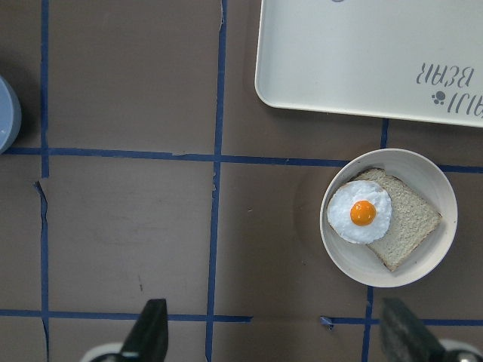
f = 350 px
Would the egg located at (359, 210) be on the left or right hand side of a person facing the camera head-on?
Left

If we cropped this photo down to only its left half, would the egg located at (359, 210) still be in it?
No

